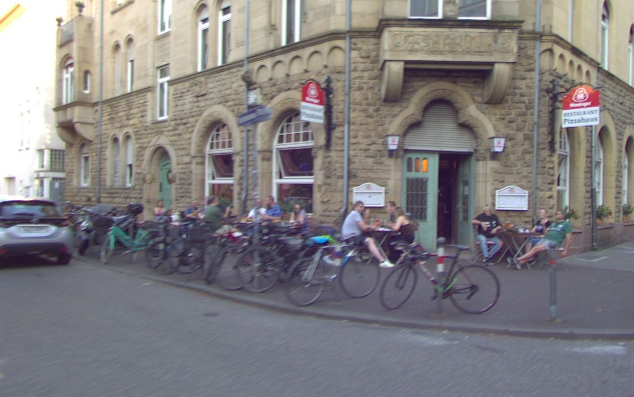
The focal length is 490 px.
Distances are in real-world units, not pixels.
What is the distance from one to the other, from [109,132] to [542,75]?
56.8ft

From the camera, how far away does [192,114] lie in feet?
54.7

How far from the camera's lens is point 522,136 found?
1199 cm

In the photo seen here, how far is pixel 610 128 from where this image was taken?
52.8 ft

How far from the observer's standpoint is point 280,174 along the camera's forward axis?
14.5 m

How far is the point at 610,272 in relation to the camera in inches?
410

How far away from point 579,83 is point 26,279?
12499mm

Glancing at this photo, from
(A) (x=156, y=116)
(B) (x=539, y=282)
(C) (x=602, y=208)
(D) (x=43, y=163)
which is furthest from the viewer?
(D) (x=43, y=163)

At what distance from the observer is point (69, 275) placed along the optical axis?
9.41 meters

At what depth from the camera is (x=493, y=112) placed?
1201 cm

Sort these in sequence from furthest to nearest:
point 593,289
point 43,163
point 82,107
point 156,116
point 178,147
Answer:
point 43,163 > point 82,107 > point 156,116 > point 178,147 > point 593,289

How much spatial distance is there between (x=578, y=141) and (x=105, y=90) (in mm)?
18720

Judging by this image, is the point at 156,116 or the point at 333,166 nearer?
the point at 333,166

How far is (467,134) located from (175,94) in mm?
10421

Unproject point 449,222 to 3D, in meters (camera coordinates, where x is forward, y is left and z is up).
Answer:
(16.29, -4.33, -0.77)

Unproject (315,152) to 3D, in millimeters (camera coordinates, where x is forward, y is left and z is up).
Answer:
(12660, 61, 1140)

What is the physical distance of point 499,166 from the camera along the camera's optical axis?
12.0 m

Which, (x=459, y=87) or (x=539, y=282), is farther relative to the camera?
(x=459, y=87)

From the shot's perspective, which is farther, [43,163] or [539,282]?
[43,163]

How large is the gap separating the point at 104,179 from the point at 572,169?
722 inches

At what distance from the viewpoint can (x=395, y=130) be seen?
1200 cm

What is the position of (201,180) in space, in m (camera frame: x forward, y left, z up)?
(16.55, 3.92, 0.58)

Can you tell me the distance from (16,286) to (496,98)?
10637 millimetres
